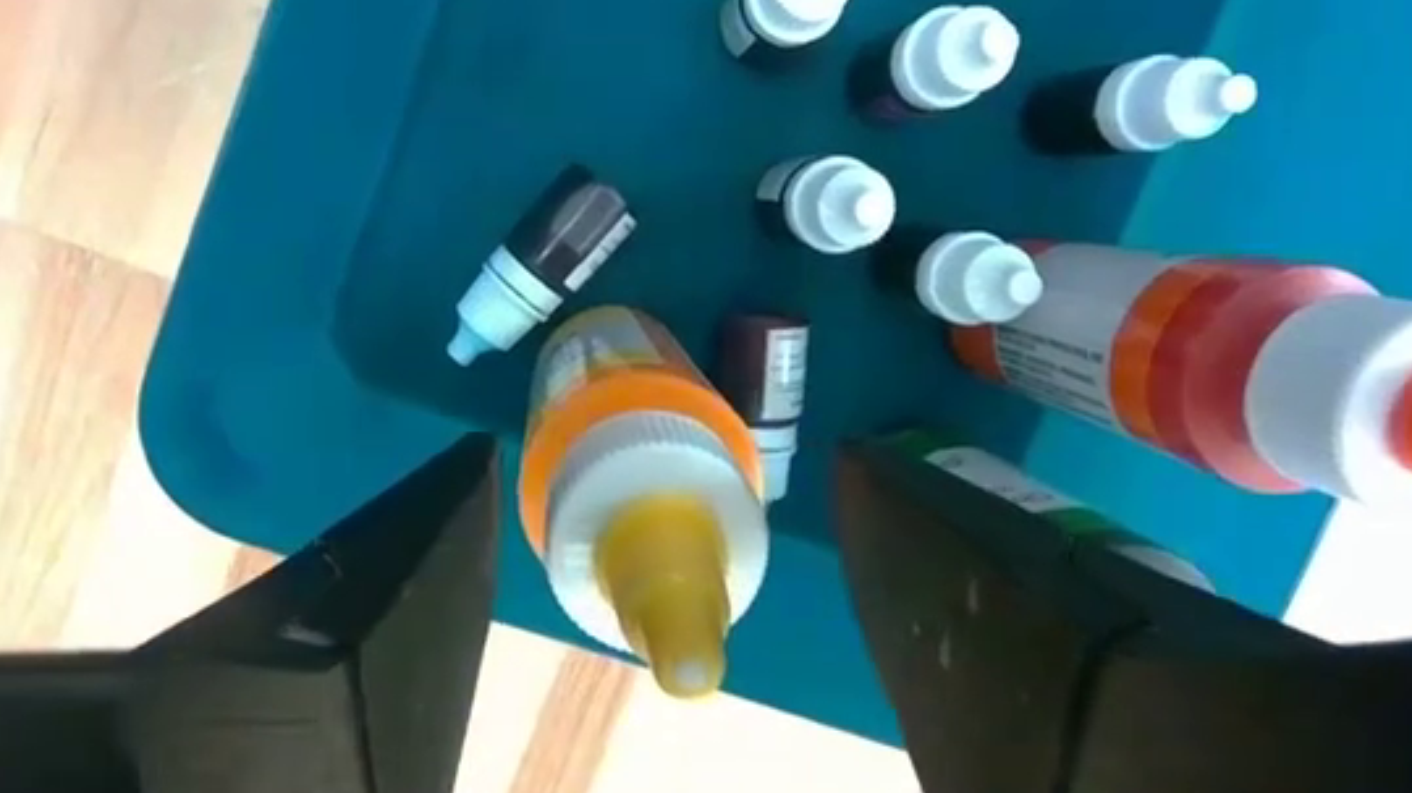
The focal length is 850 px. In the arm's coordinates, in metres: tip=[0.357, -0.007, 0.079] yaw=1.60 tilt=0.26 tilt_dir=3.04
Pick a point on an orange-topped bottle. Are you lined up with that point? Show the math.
Orange-topped bottle: at (645, 488)
Going straight down, the gripper lands at: (683, 480)
Error right in the image ≈ -0.006 m
Error up in the image ≈ 0.001 m
Image right, in the arm's axes = (cos(yaw), sin(yaw)) = (cos(1.60), sin(1.60)) = (-0.029, 1.000)
Image up, in the arm's axes = (-sin(yaw), cos(yaw)) = (-1.000, -0.029)
Move = error right · image right + error up · image up = -0.006 · (-0.029, 1.000) + 0.001 · (-1.000, -0.029) = (-0.001, -0.006) m
Goal = tip + move = (0.357, -0.007) + (-0.001, -0.006) = (0.356, -0.013) m
Distance to move = √((-0.001)² + (-0.006)²) = 0.006 m
Lined up (within 0.02 m)? 0.006 < 0.02, so yes
